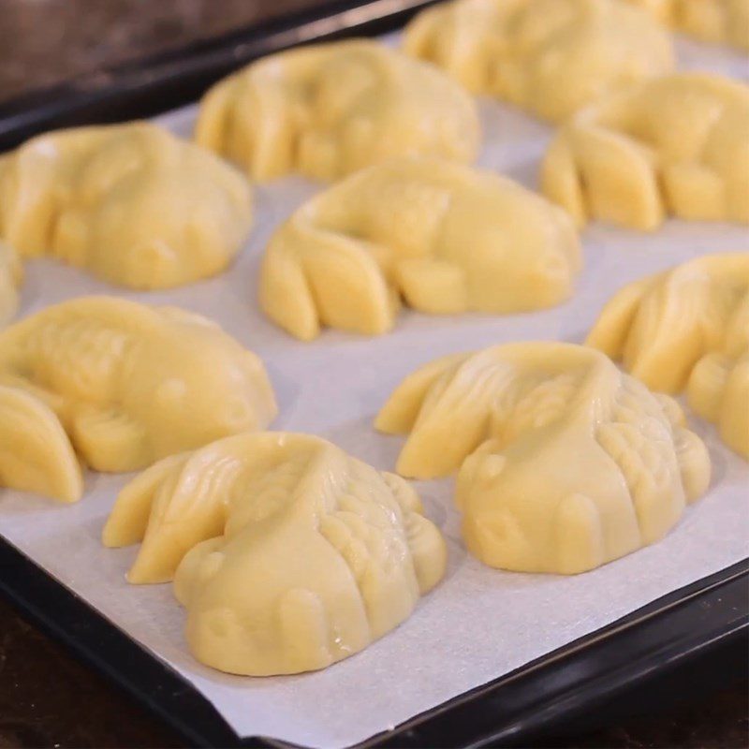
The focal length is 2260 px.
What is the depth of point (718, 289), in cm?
56.2
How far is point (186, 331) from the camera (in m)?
0.550
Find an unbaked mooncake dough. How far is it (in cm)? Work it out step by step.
Pixel: (278, 550)
Edge pixels: (110, 520), (441, 576)
Apparent size = sqrt((441 - 110)^2 + (576 - 520)^2) = 336 px
True size ≈ 7.2 cm
Depth = focal length * true size / apparent size = 2260 * 7.2 / 336 = 48.4 cm
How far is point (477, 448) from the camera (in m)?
0.526
